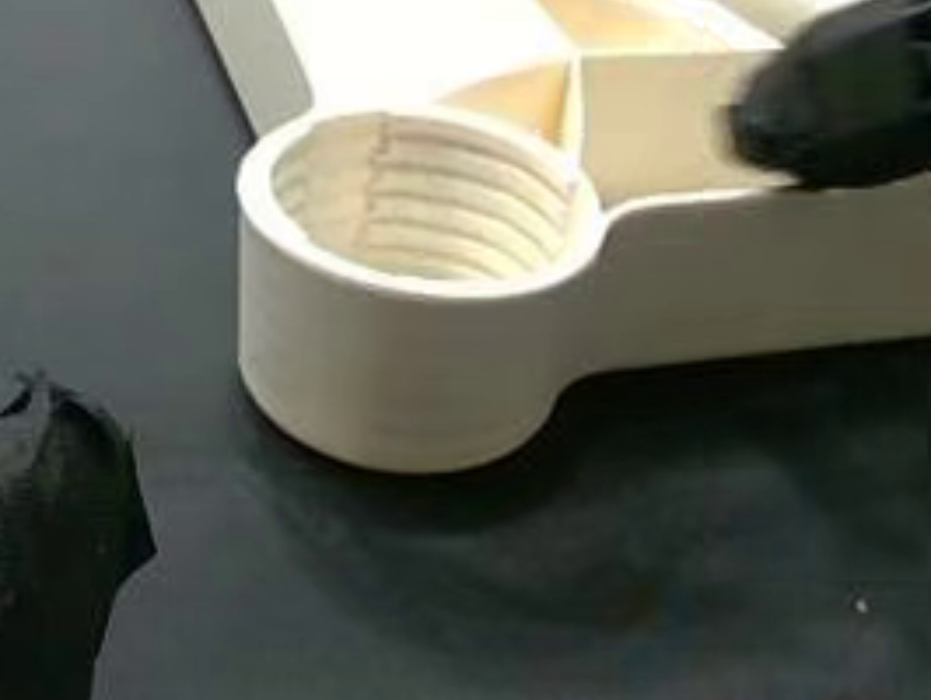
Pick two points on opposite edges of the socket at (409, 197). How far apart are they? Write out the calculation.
Actual span ≈ 5.1 cm
Edges: (266, 182), (593, 218)
Span in the image = √((593 − 266)² + (218 − 182)²) = 329 px
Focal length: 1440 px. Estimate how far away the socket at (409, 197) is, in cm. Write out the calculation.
Depth = focal length × actual span / span in the image = 1440 × 5.1 / 329 = 22.3 cm
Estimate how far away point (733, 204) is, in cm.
23.3
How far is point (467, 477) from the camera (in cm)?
22.0
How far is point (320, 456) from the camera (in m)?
0.218
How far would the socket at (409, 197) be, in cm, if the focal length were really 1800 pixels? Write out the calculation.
Depth = focal length × actual span / span in the image = 1800 × 5.1 / 329 = 27.9 cm
